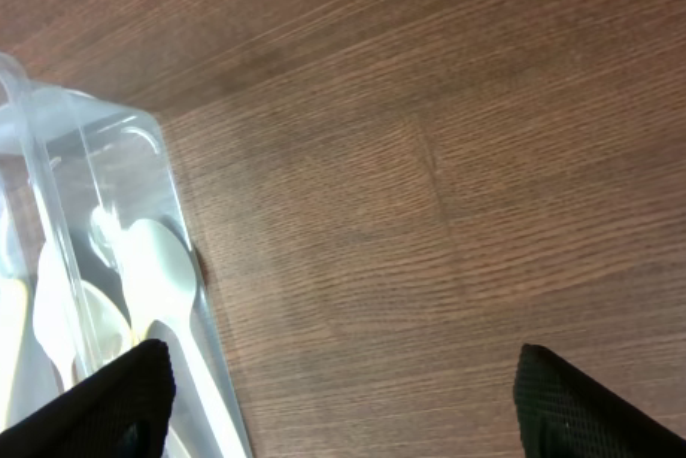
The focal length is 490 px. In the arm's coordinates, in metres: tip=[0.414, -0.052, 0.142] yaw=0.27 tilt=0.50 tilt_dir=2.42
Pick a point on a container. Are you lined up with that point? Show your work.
Container: pixel (11, 157)
Where the gripper would land: (431, 254)
Offset right in the picture ~ -0.281 m
Offset up in the picture ~ 0.050 m
Picture right, in the arm's axes = (cos(yaw), sin(yaw)) = (cos(0.27), sin(0.27)) = (0.964, 0.267)
Picture up, in the arm's axes = (-sin(yaw), cos(yaw)) = (-0.267, 0.964)
Move = offset right * picture right + offset up * picture up = -0.281 * (0.964, 0.267) + 0.050 * (-0.267, 0.964) = (-0.284, -0.027) m
New position = tip + move = (0.414, -0.052) + (-0.284, -0.027) = (0.130, -0.079) m
Distance to move = sqrt((-0.284)**2 + (-0.027)**2) = 0.285 m
Lined up (within 0.02 m)? 0.285 >= 0.02, so no
